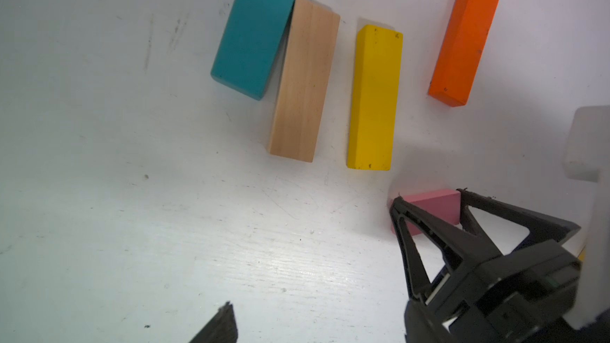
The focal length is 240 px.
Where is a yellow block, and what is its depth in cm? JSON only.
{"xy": [378, 41], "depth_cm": 15.6}
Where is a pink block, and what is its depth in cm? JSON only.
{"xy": [441, 203], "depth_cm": 19.5}
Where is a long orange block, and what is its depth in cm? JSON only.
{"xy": [476, 2], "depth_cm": 17.3}
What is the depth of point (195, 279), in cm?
15.5
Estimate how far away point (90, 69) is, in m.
0.12
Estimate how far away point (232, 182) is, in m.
0.15
